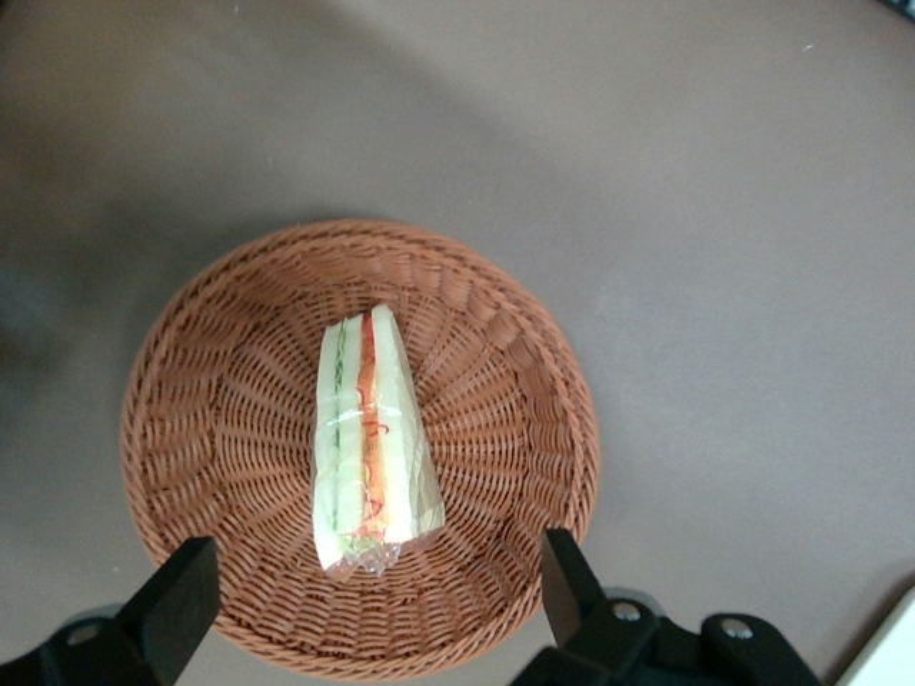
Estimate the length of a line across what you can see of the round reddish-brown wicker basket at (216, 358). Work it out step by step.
True span ~ 29.1 cm
Edges: (231, 639), (483, 261)
Apparent span = sqrt((483 - 231)**2 + (639 - 261)**2) = 454 px
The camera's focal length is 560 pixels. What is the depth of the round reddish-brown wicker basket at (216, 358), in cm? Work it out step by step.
Depth = focal length * true span / apparent span = 560 * 29.1 / 454 = 35.9 cm
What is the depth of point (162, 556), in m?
0.350
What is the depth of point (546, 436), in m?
0.362
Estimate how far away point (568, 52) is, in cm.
35.7
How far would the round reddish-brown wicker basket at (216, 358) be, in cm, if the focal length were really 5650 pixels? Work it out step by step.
Depth = focal length * true span / apparent span = 5650 * 29.1 / 454 = 362.1 cm
